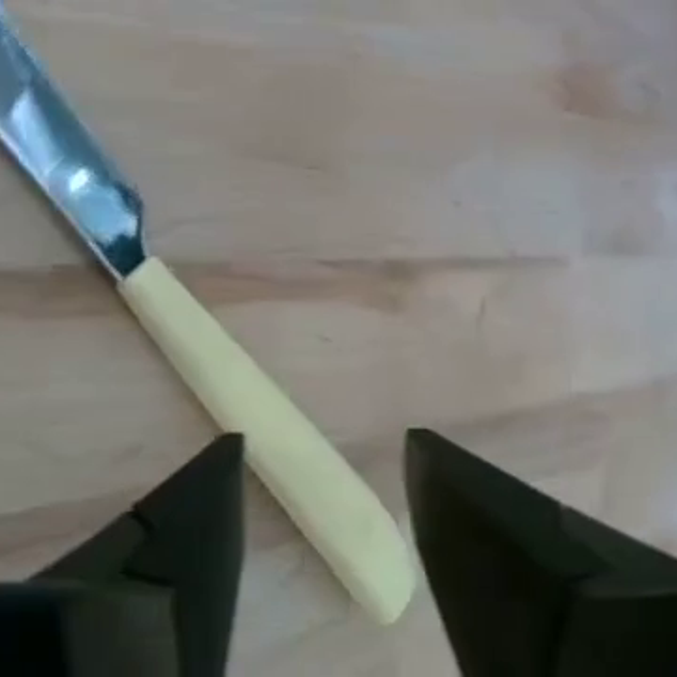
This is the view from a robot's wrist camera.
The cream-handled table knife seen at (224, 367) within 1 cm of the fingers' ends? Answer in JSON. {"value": false}
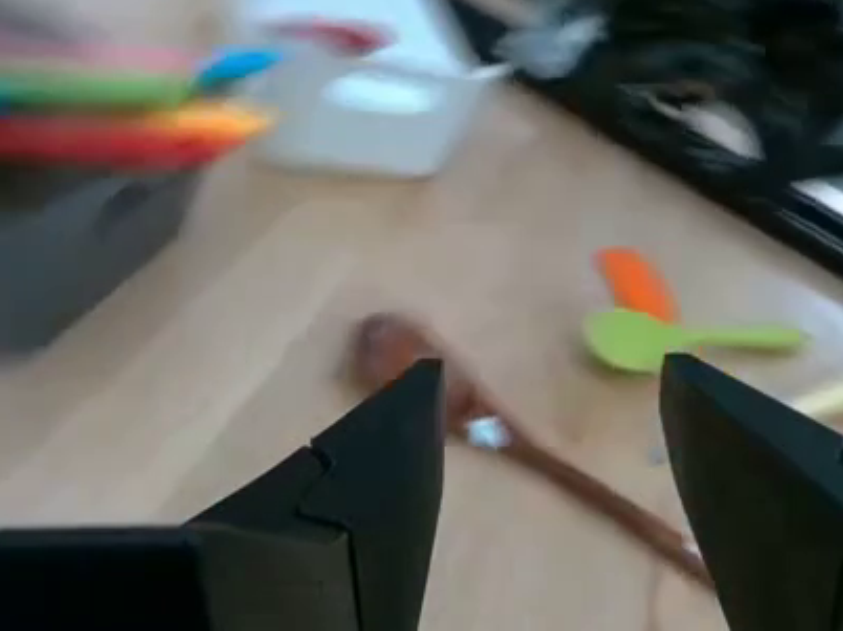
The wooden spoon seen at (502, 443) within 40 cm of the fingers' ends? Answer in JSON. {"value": true}
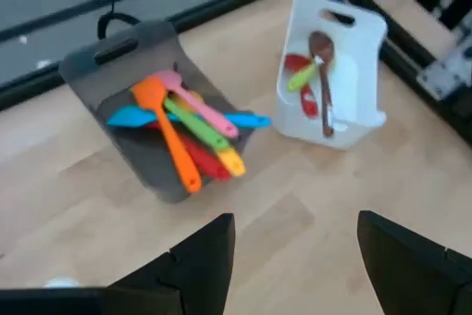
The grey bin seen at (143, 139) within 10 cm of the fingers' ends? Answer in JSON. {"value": false}
